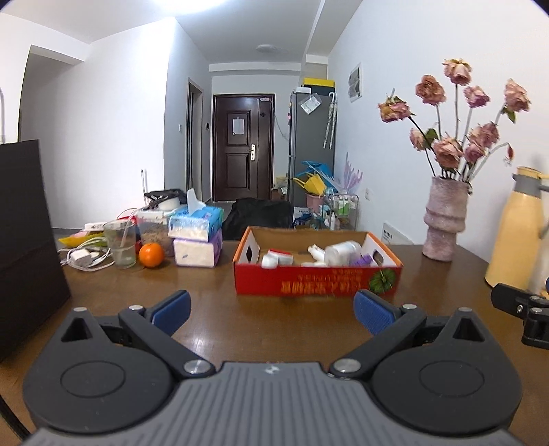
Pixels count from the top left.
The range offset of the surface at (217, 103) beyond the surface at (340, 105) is 1.71 meters.
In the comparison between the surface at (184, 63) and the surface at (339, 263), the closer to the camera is the surface at (339, 263).
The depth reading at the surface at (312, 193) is 2.89 meters.
